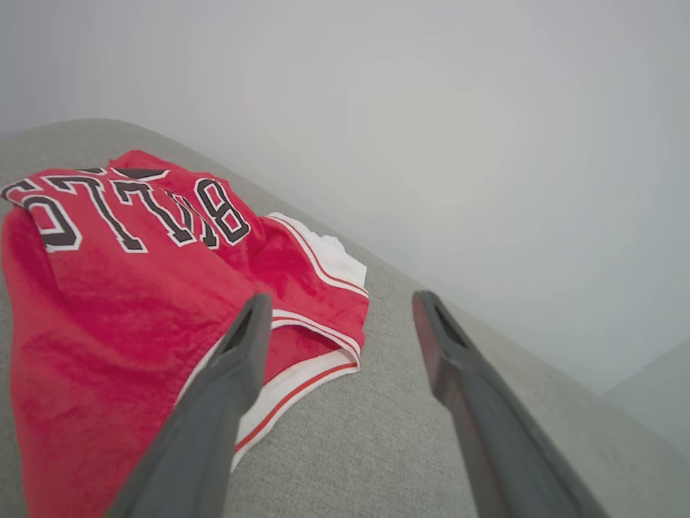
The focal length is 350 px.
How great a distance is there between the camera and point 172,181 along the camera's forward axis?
0.271 metres

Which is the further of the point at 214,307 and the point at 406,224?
the point at 406,224

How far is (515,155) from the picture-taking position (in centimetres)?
52.6

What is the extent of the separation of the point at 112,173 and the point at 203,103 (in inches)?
13.44

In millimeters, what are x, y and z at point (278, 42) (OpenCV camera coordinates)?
(-93, -300, 477)

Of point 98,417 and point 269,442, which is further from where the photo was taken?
point 269,442

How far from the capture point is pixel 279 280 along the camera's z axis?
0.959 feet

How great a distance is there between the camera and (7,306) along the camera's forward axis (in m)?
0.195

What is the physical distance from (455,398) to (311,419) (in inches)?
7.08

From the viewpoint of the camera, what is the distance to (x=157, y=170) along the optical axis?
10.67 inches

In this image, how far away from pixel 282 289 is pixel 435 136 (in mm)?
365

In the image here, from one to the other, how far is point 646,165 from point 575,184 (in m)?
0.103

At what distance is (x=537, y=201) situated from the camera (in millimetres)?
558

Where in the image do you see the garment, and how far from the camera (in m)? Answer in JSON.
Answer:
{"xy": [123, 288], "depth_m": 0.178}

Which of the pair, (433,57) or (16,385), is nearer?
(16,385)

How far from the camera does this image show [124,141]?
0.387 metres

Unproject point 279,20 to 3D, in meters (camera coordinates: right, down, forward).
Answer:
(-0.090, -0.322, 0.464)

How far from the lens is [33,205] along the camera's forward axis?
0.169m
